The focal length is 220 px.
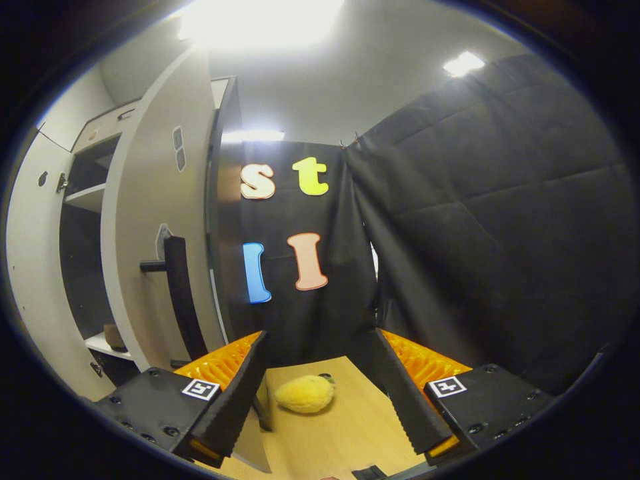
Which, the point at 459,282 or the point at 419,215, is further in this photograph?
the point at 419,215

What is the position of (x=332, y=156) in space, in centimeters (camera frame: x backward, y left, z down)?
(-122.7, -7.7, -59.1)

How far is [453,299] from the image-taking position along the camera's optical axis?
23.85 inches

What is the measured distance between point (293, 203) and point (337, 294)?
0.578 meters

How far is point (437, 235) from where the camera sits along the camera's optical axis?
67.5 centimetres

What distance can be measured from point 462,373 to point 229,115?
56.2 centimetres

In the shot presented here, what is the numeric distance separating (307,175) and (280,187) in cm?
18.3

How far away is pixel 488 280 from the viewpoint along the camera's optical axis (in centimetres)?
48.1

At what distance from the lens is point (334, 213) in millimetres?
1149

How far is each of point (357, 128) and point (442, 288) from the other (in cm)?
119.6

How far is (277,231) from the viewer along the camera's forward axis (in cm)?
102.7

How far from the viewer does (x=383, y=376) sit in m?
0.101

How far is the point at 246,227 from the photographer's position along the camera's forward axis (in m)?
0.977

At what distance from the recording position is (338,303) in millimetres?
1024

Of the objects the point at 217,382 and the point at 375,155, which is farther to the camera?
the point at 375,155

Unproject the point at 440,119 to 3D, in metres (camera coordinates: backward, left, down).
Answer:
(-0.583, -0.453, -0.520)

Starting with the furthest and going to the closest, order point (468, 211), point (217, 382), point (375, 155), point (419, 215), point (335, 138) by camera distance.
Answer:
1. point (335, 138)
2. point (375, 155)
3. point (419, 215)
4. point (468, 211)
5. point (217, 382)
